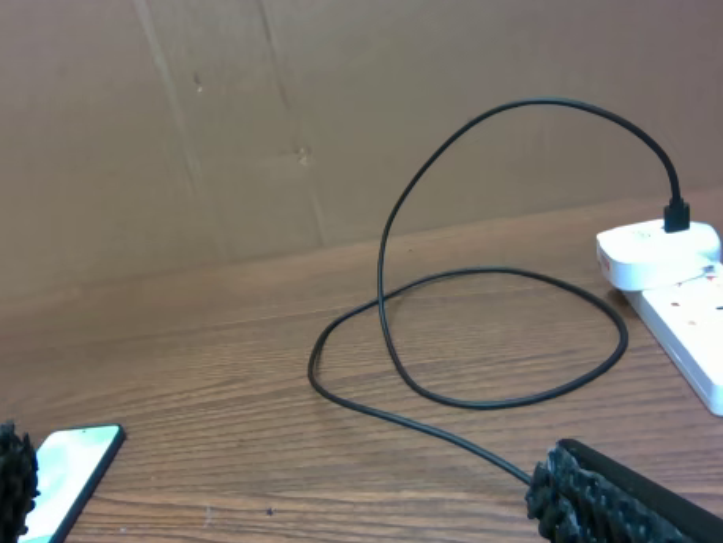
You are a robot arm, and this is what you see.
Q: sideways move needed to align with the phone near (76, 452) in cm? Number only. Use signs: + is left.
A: +17.8
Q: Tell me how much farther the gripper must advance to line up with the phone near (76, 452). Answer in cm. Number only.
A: 23.7
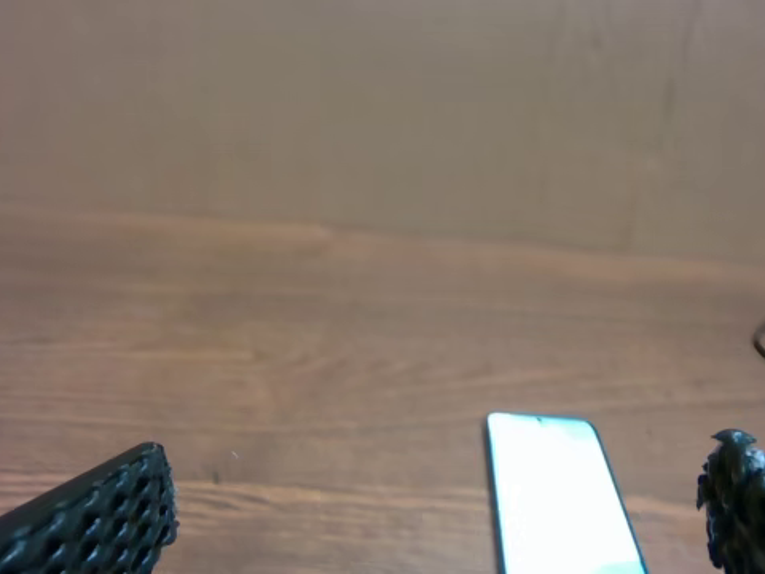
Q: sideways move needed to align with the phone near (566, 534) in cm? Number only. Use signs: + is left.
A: -7.9
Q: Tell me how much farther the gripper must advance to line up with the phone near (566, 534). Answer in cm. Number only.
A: 12.4
